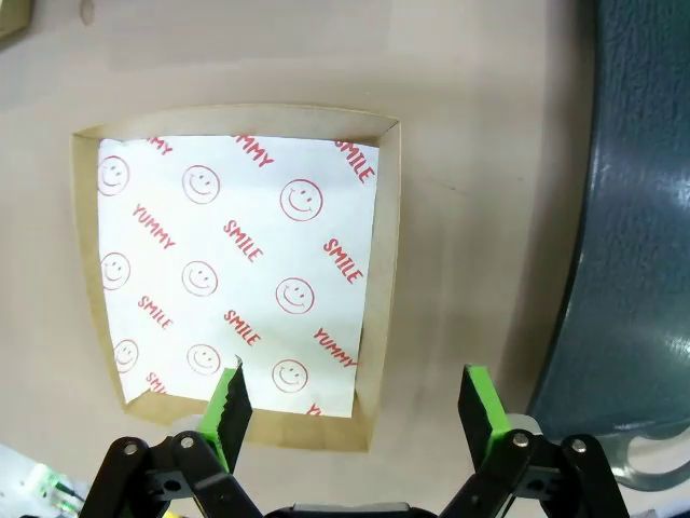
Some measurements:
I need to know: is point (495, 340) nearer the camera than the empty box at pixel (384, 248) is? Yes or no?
No.
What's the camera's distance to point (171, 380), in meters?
0.193 meters.
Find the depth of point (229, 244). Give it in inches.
6.5 inches.
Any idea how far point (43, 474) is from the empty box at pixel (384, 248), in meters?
0.654 meters.
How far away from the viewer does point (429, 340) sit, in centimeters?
17.8 centimeters.
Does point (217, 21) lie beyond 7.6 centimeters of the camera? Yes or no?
Yes.
